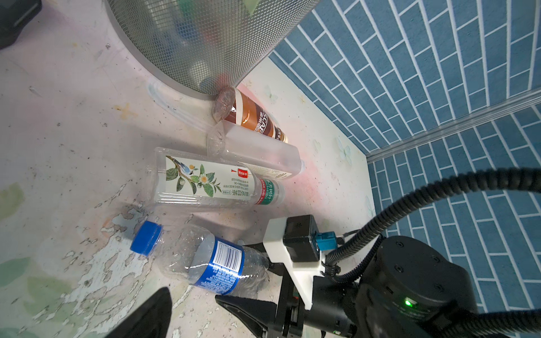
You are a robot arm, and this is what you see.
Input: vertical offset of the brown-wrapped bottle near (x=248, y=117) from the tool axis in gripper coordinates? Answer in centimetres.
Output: 4.1 cm up
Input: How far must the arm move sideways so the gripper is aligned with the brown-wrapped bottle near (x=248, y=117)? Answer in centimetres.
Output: 2.0 cm left
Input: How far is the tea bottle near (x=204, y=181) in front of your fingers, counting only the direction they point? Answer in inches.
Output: 5.4 in
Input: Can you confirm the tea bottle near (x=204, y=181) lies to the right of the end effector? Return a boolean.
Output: false
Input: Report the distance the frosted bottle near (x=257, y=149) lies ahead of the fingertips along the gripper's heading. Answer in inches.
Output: 9.2 in
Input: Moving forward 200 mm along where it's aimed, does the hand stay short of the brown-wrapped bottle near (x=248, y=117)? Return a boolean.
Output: true
